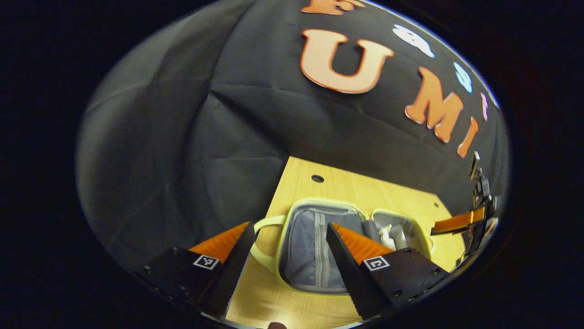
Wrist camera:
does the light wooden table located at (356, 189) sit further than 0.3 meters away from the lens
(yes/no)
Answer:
yes
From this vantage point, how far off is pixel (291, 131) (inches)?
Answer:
around 25.2 inches
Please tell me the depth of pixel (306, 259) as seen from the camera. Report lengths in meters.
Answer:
around 0.261 meters
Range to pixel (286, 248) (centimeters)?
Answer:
around 27.8 centimeters
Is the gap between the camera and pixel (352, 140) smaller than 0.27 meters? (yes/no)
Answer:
no
